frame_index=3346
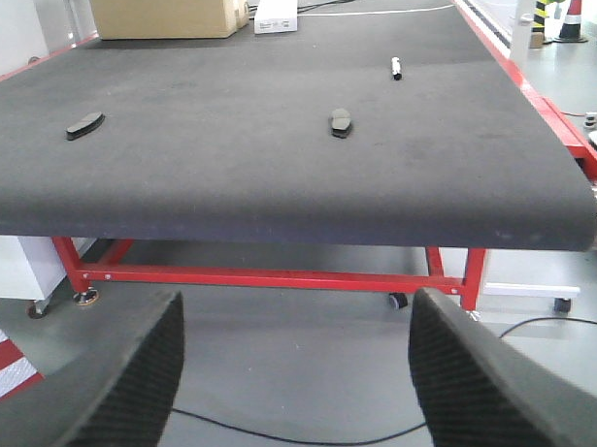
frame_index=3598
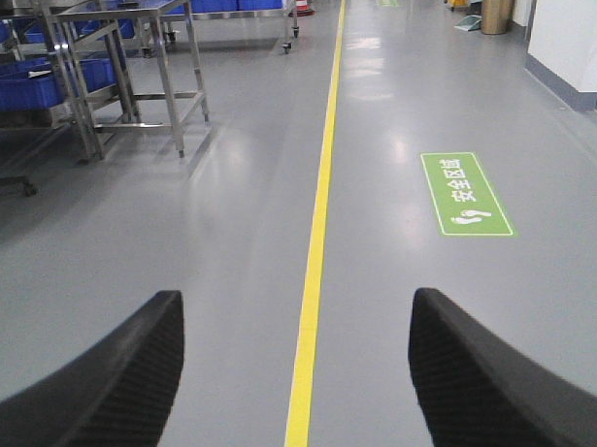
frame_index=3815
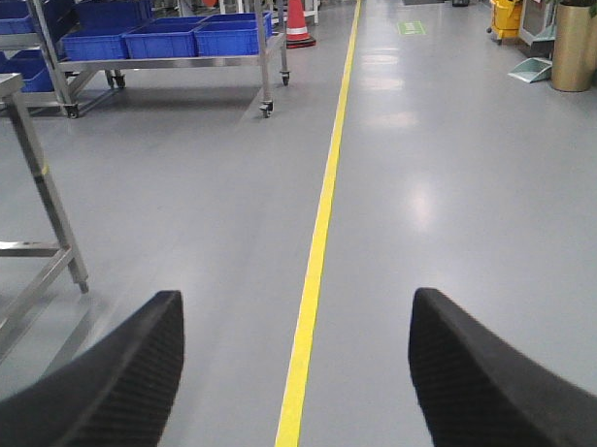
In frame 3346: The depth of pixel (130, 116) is 38 inches.
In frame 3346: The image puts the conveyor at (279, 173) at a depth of 28 inches.
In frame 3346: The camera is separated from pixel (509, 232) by 24 inches.
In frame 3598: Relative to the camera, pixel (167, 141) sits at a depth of 115 inches.
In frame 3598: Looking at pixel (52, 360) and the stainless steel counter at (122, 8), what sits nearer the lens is pixel (52, 360).
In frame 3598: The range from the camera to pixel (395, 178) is 91 inches.
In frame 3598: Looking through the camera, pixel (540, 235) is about 73 inches away.
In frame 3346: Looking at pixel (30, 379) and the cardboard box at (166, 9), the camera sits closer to pixel (30, 379).
